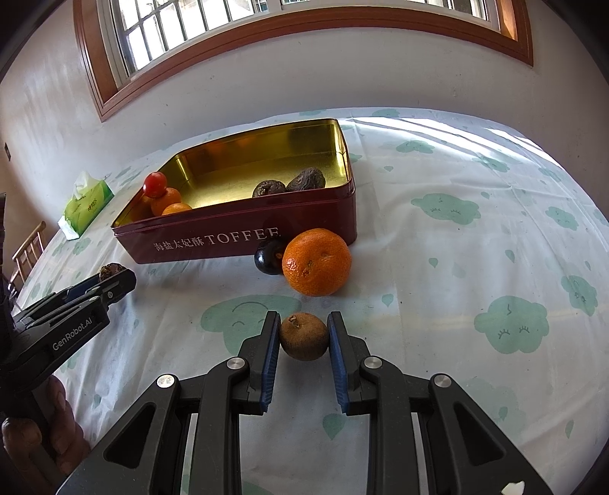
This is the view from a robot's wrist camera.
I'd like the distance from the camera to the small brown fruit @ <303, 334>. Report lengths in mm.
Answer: I'd say 100 mm.
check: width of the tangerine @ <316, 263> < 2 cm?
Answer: No.
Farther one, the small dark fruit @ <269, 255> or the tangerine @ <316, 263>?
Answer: the small dark fruit
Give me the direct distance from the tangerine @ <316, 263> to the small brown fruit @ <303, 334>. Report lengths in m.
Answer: My estimate is 0.042 m.
